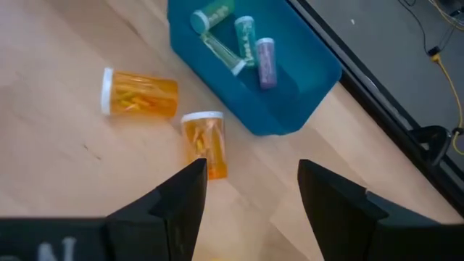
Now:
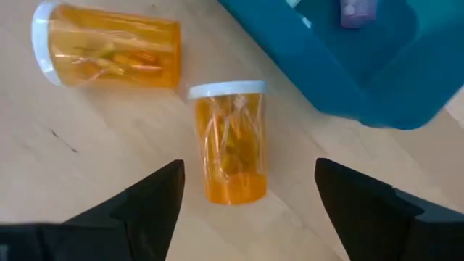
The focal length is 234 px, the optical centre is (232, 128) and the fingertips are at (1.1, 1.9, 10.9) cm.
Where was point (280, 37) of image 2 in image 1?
[231, 90]
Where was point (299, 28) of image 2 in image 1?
[239, 87]
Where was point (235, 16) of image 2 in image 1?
[204, 81]
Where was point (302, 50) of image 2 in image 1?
[243, 96]
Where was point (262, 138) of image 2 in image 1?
[224, 143]
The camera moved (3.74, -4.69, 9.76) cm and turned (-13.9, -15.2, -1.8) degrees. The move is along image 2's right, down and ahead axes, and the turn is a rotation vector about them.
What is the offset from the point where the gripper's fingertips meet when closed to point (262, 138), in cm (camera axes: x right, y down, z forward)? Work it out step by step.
Match in image 1: (224, 143)
Lens distortion: small
Without the rotation = (224, 143) rotated by (13.9, 15.2, 1.8) degrees = (288, 86)
Parallax in y = 86 - 138 = -52 px
Pixels from centre = 86 - 128 = -42 px
Depth = (focal length * move down - pixels from centre * move ahead) / parallax = (234 * (-4.69) - (-42) * 9.76) / (-52) = (-1097.46 - (-409.92)) / (-52) = -687.54 / (-52) = 13.2 cm
Right of the camera = (x - centre x) * depth / focal length = (262 - 232) * 13.2 / 234 = 1.7 cm
Down from the camera = (y - centre y) * depth / focal length = (138 - 128) * 13.2 / 234 = 0.6 cm
From the fingertips = (right, down, depth) - fingertips = (1.7, 0.6, 13.2) - (1.1, 1.9, 10.9) = (0.6, -1.3, 2.3) cm
Would closing now pinch that exact spot? no
